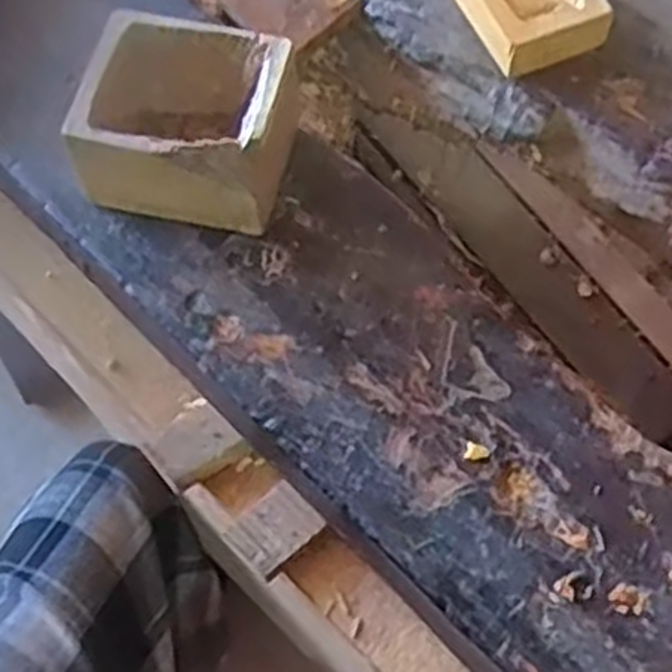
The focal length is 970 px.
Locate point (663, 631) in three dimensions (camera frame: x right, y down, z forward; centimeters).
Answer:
(14.3, 12.9, 42.5)

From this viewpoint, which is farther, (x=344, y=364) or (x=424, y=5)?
(x=424, y=5)

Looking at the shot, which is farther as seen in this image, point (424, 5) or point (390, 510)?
point (424, 5)

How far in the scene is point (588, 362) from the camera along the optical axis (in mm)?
964

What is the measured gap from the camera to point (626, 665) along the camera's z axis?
0.419 m

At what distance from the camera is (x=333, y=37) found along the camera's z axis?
1.996ft

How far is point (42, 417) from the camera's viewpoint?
120.2 cm

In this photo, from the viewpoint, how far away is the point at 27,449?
1185 millimetres

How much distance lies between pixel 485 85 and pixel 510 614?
0.301 m

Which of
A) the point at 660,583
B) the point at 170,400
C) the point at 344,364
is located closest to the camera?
the point at 660,583

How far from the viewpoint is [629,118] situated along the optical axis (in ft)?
1.798

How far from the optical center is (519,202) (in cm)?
96.3

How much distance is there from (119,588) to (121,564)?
0.048ft

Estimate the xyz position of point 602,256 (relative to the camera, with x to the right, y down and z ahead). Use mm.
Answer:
(258, -77, 942)

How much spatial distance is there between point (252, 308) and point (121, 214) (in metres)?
0.090

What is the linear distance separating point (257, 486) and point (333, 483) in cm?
7.9

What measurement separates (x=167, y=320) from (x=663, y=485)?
25.4 centimetres

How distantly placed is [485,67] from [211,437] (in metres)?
0.264

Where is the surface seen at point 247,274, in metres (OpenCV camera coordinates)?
(-0.046, -0.032, 0.503)

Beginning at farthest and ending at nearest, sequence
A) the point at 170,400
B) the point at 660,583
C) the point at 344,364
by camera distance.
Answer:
the point at 170,400 → the point at 344,364 → the point at 660,583

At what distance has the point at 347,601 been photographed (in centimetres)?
49.5

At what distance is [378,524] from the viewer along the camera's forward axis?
0.446 metres
